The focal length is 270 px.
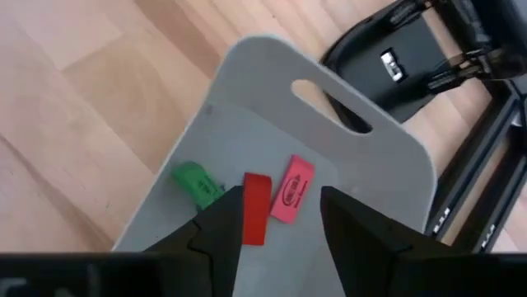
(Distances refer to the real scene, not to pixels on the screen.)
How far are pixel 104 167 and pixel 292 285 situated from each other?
154 mm

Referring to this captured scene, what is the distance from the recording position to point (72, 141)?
166 millimetres

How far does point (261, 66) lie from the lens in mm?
150

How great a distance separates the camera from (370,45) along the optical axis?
249 mm

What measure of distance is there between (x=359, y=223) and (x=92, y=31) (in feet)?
0.669

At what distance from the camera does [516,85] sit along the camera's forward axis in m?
0.309

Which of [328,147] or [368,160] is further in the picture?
[328,147]

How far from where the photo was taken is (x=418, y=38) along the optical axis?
0.881 feet

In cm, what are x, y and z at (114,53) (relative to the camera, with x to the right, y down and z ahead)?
(-10.2, -6.7, 18.2)

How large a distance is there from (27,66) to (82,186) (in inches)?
3.21

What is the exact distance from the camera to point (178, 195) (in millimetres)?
181

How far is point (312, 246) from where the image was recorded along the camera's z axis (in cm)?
20.5

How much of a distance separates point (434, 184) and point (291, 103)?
0.326 ft

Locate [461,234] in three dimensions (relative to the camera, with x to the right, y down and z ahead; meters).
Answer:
(0.199, 0.083, 0.263)

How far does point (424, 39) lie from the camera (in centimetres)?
27.1

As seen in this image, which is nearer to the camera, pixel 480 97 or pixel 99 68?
pixel 99 68

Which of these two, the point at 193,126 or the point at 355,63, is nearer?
the point at 193,126
